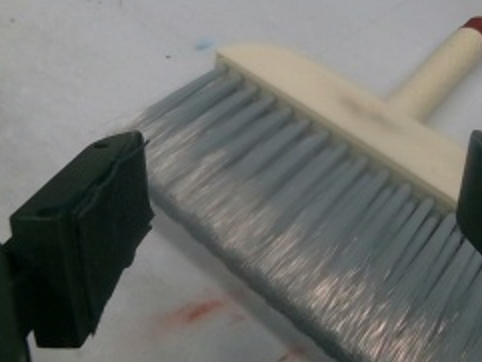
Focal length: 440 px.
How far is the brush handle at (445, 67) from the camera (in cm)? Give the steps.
Actual span ~ 2.1 cm
Endpoints: (432, 53), (458, 80)
Apparent span = sqrt((458 - 432)**2 + (80 - 53)**2) = 37 px
Depth = focal length * actual span / apparent span = 440 * 2.1 / 37 = 25.0 cm
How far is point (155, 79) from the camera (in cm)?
21.5
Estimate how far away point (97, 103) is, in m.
0.196
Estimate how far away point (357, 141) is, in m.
0.174
